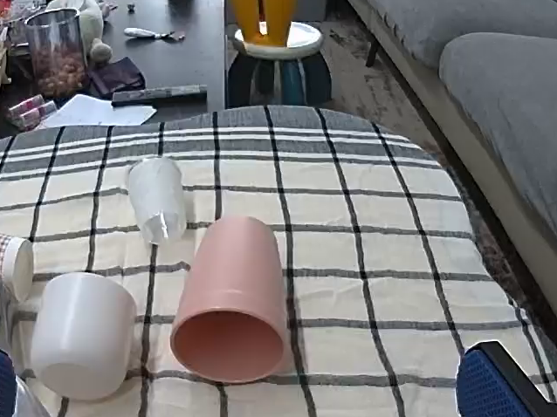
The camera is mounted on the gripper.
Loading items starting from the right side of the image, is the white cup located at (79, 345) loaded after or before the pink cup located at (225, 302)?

After.

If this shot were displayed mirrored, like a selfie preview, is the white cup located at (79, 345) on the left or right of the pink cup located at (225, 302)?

Right.

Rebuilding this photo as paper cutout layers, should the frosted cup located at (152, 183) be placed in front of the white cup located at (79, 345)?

No.

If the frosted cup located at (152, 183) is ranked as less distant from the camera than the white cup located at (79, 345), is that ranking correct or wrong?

Wrong.

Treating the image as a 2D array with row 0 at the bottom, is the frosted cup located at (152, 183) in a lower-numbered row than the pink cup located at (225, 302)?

No.

